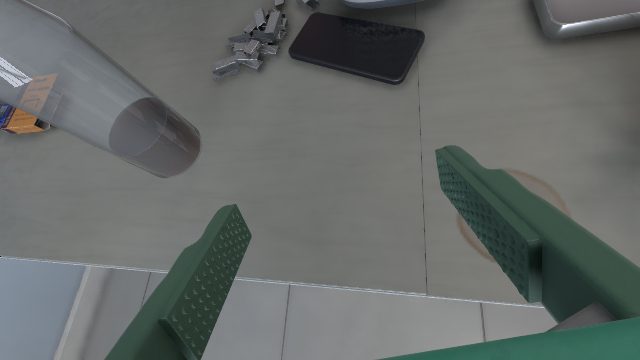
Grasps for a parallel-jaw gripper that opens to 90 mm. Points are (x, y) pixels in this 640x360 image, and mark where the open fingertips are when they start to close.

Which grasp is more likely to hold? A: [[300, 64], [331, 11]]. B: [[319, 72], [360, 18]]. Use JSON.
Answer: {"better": "B", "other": "off_balance"}

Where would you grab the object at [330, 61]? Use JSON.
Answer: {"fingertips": [[334, 77], [369, 19]]}

